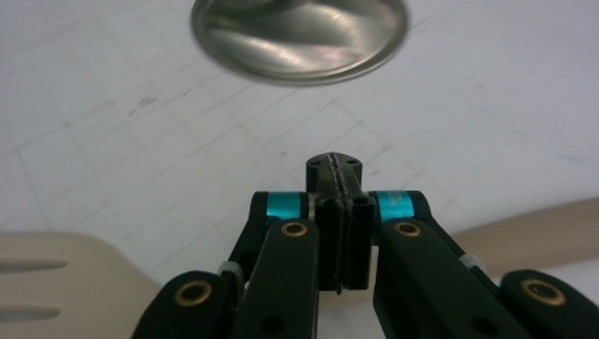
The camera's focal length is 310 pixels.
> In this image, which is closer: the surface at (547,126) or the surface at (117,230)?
surface at (117,230)
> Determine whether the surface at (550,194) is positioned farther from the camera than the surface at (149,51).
no
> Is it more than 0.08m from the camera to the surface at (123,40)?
yes
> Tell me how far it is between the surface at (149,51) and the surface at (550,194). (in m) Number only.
0.231
